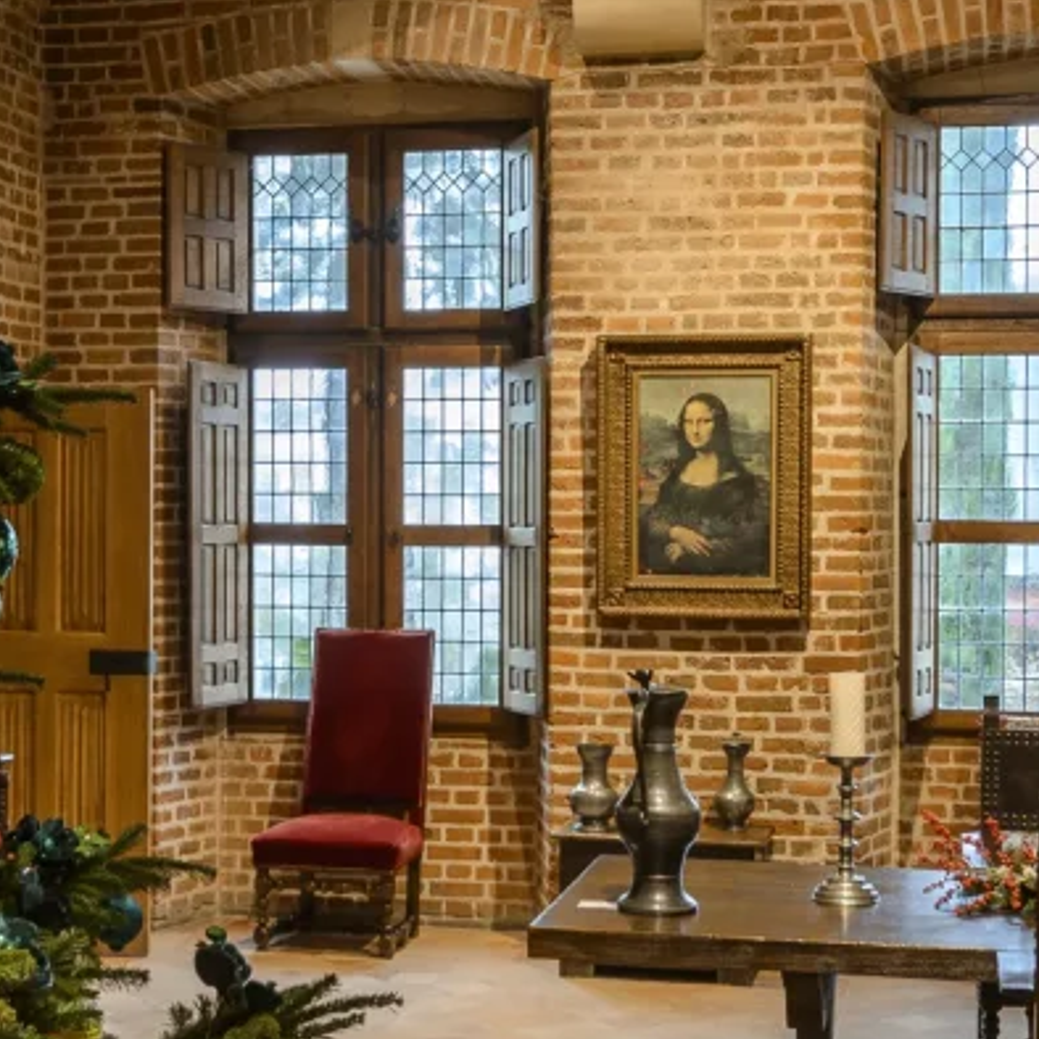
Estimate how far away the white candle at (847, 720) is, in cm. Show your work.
Endpoints: (848, 671), (847, 760)
True size ≈ 18.8 cm
Size in pixels = √((848 - 847)² + (760 - 671)²) = 89 px
Focal length ≈ 2010 px
Depth = focal length × true size / size in pixels = 2010 × 18.8 / 89 = 424.6 cm
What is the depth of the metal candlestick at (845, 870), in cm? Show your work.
Endpoints: (839, 756), (844, 907)
True size ≈ 32.6 cm
Size in pixels = √((844 - 839)² + (907 - 756)²) = 151 px
Depth = focal length × true size / size in pixels = 2010 × 32.6 / 151 = 433.9 cm
